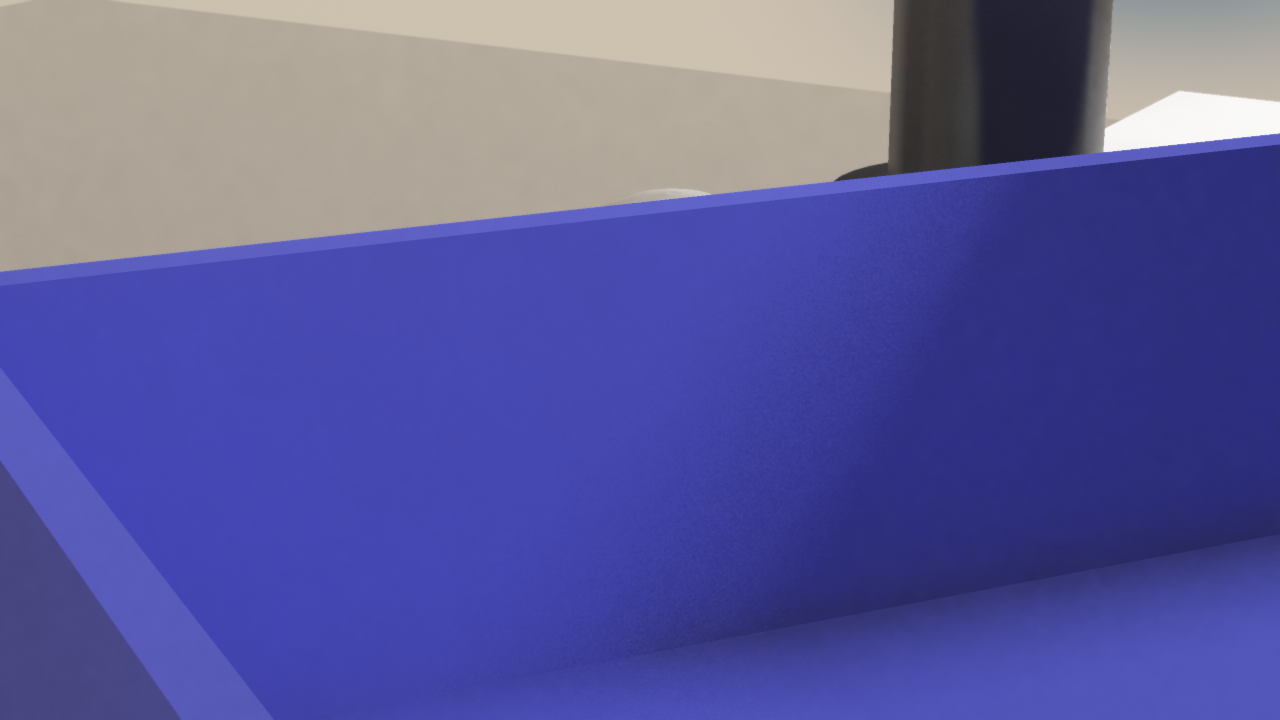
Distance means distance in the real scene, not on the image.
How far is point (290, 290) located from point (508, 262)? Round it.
That's roughly 3 cm.

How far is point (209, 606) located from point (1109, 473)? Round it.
That's roughly 16 cm.

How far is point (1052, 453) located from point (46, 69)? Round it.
That's roughly 533 cm.

